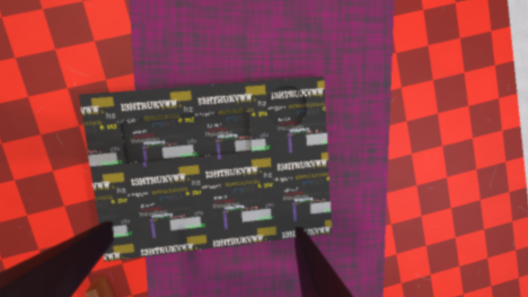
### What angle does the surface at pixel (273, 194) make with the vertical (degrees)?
90

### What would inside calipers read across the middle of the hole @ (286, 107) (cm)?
3.4

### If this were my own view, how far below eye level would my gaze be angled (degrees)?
79

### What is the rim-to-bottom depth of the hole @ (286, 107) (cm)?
0.6

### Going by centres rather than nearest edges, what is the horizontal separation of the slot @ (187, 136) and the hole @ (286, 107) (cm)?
8.3

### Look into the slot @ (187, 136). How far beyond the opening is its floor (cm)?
0.6

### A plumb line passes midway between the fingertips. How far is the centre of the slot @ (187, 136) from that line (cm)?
4.3

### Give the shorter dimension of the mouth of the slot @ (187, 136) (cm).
3.5

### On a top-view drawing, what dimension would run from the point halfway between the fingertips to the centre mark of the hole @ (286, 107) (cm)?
9.0

